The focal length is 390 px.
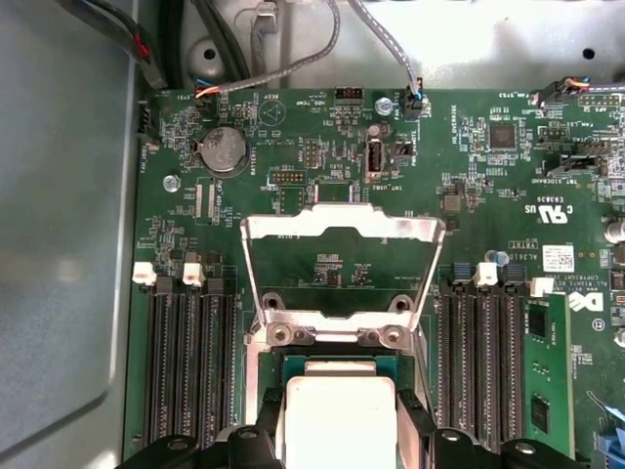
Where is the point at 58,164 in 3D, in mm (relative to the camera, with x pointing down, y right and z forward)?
(-25, -84, 127)

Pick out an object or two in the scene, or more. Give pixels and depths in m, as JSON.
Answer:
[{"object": "cpu cover", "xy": [342, 217], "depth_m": 0.112}]

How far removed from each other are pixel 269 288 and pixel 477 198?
0.323 ft

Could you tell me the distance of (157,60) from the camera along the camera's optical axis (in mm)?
173

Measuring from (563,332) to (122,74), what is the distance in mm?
200

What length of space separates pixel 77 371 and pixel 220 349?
5.3 cm

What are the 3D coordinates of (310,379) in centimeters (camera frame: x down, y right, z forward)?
(5.4, -0.1, 15.1)

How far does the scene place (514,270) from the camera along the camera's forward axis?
147mm

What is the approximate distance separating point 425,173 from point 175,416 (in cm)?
15.0

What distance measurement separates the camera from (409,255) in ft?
0.547

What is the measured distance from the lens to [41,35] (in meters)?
0.119

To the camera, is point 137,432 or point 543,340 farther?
point 137,432

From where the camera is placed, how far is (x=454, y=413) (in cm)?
15.8

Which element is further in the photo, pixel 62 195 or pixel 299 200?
pixel 299 200

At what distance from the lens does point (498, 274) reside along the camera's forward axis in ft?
0.498

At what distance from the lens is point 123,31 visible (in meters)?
0.142

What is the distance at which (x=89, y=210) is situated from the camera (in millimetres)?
145
